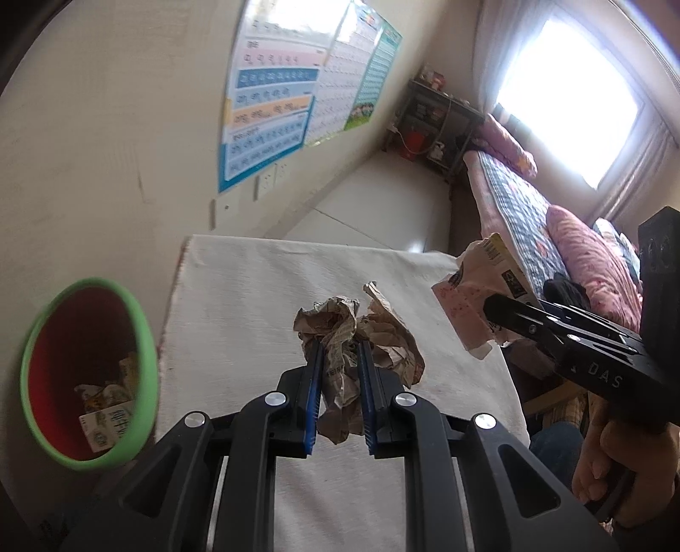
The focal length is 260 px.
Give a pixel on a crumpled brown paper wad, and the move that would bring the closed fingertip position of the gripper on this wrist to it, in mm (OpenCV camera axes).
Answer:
[361,335], offset (10, -12, -9)

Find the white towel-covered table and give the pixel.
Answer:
(254, 297)

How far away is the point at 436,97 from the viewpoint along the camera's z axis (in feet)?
5.56

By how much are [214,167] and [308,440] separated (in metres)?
0.55

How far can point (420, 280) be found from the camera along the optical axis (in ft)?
1.49

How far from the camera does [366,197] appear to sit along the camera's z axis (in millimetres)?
1443

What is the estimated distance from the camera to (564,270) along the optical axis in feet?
2.33

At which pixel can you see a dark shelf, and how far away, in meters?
(437, 123), 1.879 meters

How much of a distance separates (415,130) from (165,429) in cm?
244.3

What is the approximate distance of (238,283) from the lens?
339 millimetres

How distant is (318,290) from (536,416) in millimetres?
701

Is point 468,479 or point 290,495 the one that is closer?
point 468,479

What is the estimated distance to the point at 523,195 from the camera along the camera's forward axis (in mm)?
1131

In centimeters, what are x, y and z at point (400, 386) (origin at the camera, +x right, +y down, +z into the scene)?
(2.1, 3.5, 8.6)

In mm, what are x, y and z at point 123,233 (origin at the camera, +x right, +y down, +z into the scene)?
(-356, -87, 311)

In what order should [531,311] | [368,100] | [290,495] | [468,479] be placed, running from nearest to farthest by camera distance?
[468,479]
[531,311]
[290,495]
[368,100]

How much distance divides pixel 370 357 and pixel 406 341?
3.8cm

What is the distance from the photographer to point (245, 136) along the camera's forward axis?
488mm

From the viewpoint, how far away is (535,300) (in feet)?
0.42

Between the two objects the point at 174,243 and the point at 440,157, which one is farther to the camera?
the point at 440,157
